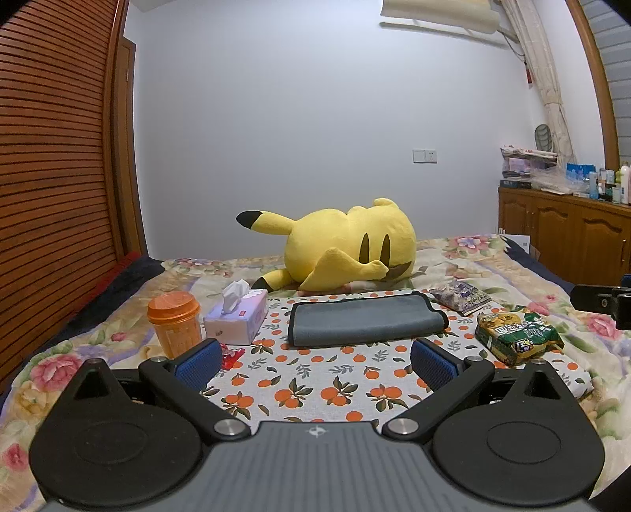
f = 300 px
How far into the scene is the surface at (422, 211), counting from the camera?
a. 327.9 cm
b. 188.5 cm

b

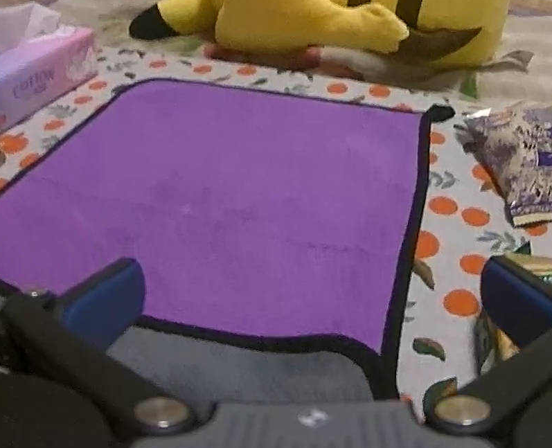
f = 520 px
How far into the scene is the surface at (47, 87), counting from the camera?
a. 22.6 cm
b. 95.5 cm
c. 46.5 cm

c

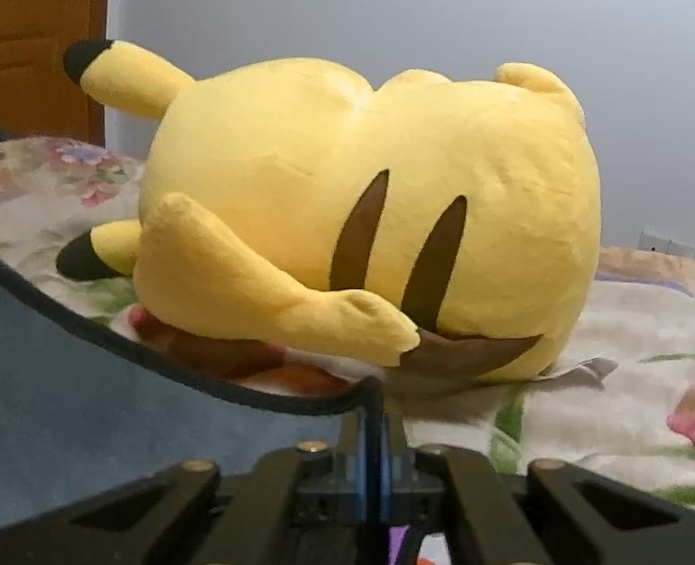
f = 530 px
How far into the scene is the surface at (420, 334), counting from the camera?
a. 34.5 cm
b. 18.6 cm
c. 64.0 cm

a

